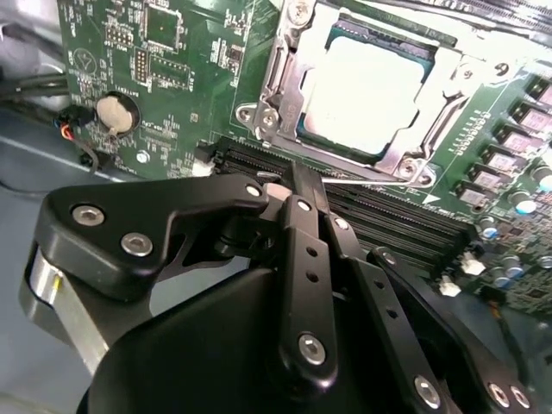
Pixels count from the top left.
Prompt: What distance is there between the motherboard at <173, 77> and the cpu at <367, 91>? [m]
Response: 0.091 m

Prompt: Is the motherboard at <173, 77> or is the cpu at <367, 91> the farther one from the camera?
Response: the motherboard

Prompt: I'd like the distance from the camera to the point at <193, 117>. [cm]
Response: 17.5 cm

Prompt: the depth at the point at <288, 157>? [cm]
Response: 17.5 cm

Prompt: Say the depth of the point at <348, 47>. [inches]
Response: 5.2 in

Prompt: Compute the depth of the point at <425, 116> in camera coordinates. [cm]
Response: 14.4 cm

